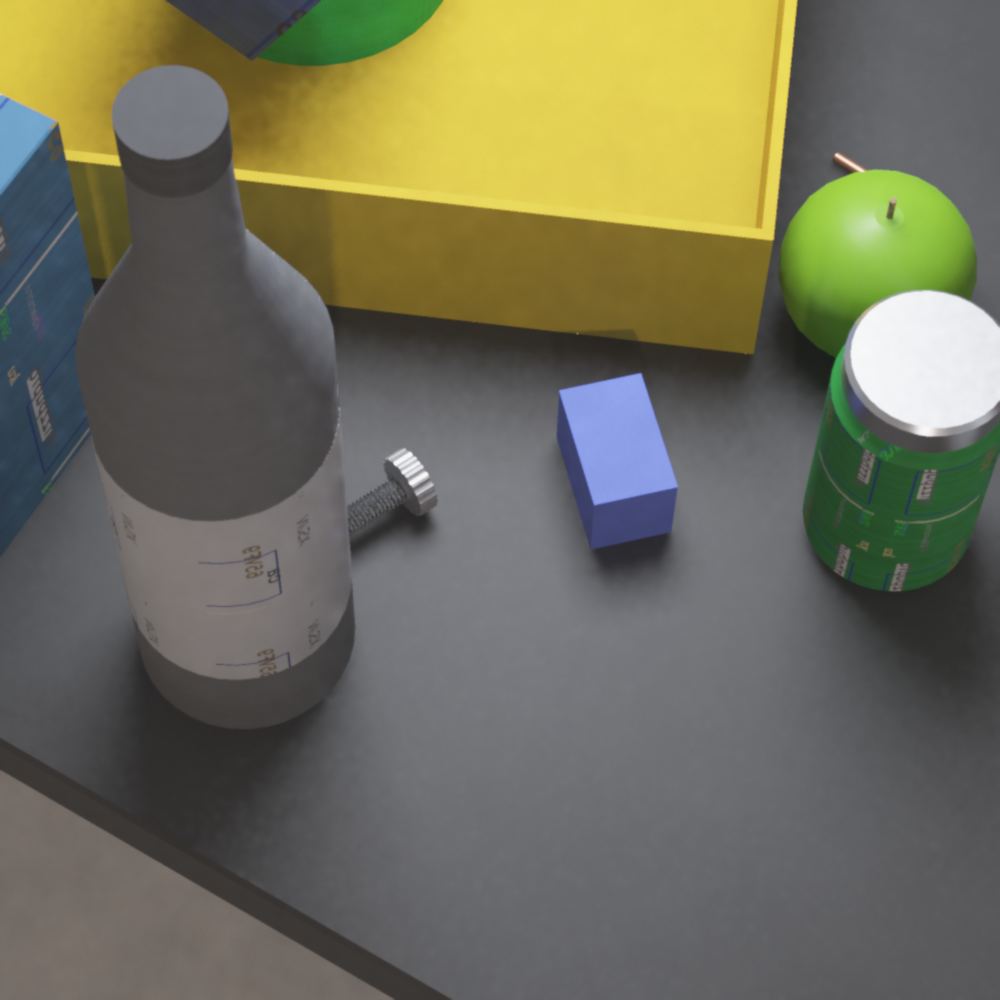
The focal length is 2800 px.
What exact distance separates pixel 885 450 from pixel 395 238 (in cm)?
20.3

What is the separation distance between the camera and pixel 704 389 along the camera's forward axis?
3.394 feet

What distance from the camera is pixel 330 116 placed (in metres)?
1.09

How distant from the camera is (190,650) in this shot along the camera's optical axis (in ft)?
3.01

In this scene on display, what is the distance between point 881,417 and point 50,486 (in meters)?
0.30

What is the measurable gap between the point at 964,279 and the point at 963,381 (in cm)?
10.5

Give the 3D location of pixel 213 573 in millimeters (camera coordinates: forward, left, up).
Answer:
(864, 88, -23)

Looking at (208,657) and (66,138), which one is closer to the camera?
(208,657)

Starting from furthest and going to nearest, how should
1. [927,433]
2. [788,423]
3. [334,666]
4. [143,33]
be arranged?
[143,33], [788,423], [334,666], [927,433]

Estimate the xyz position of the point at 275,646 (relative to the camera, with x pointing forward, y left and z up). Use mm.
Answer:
(915, 73, -48)

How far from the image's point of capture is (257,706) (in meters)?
0.95

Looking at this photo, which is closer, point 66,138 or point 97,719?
point 97,719

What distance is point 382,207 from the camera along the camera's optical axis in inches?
38.98

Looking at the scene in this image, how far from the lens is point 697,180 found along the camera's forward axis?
107.7 centimetres

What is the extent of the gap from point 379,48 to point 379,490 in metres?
0.20

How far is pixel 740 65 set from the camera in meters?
1.10

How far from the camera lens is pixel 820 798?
95.6 centimetres

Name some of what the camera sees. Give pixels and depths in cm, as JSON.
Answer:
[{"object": "block", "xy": [616, 461], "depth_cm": 98.1}, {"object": "bottle", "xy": [216, 427], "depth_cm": 79.6}]
